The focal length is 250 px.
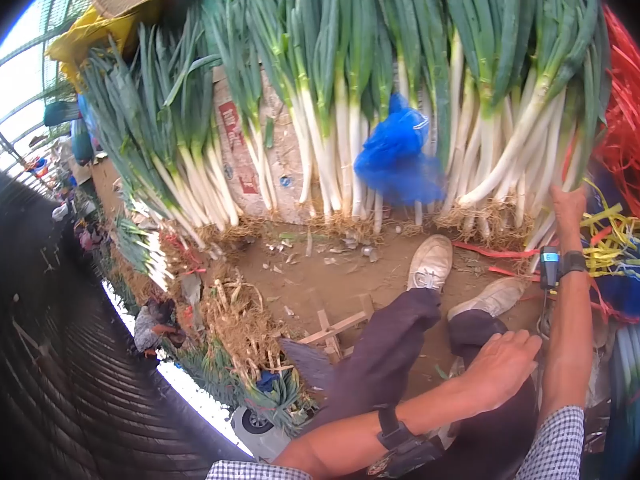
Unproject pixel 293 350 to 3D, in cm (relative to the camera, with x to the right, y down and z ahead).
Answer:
(-8.9, 36.6, 75.4)

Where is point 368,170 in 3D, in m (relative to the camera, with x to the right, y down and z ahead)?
(0.104, -0.150, 0.507)

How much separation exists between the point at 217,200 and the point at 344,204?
489 millimetres

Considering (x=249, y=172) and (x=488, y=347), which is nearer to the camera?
(x=488, y=347)

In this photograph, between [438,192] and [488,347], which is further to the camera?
[438,192]

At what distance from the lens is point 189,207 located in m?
0.81

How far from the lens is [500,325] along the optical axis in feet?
1.40

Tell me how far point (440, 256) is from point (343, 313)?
504mm

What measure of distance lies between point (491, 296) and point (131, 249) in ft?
7.73

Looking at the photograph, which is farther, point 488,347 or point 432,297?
point 432,297

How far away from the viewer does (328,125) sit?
488 millimetres

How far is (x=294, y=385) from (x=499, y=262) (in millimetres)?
1354

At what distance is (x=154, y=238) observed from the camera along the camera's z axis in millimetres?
1498

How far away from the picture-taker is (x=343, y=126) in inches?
18.92

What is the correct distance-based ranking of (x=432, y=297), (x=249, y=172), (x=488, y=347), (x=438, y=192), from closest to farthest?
1. (x=488, y=347)
2. (x=438, y=192)
3. (x=432, y=297)
4. (x=249, y=172)

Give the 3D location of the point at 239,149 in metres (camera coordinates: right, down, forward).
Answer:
(-0.264, -0.299, 0.742)

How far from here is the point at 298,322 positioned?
113.7 cm

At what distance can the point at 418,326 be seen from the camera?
43.4 cm

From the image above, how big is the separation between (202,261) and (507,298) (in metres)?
1.53

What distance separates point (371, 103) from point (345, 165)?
0.15 m

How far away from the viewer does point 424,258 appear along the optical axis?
58.9cm

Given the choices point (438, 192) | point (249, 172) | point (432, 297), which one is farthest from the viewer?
point (249, 172)

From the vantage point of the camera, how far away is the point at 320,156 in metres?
0.53
